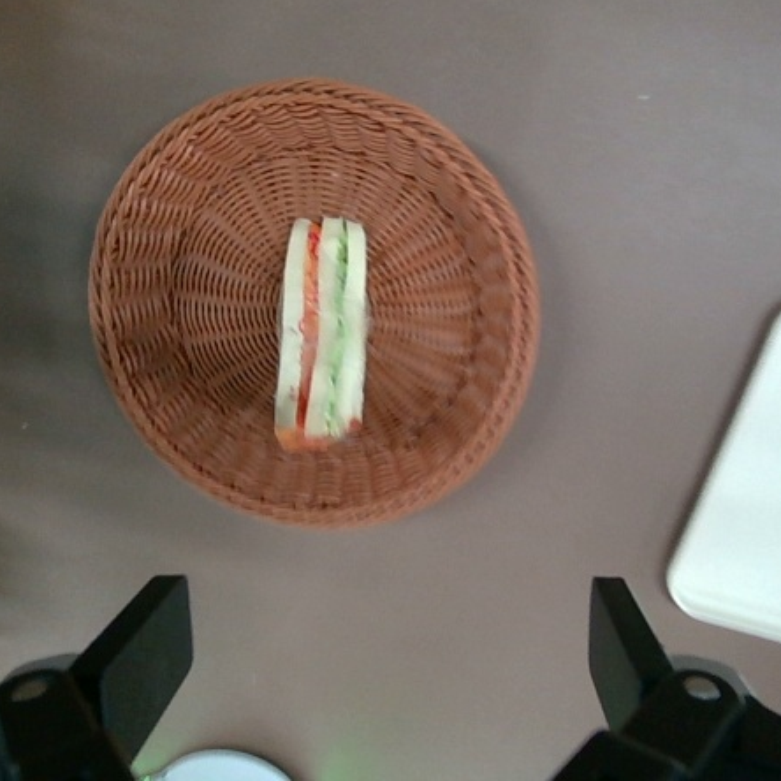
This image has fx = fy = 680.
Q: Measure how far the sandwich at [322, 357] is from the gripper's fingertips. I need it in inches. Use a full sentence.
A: The separation between the fingertips and the sandwich at [322, 357] measures 10.0in.
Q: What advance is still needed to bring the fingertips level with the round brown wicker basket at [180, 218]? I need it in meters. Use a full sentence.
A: Along the gripper's pointing direction, the round brown wicker basket at [180, 218] lies ahead of the fingertips by 0.328m.
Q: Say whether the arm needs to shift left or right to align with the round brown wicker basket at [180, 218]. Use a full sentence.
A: To line up with the round brown wicker basket at [180, 218], the gripper must shift left.
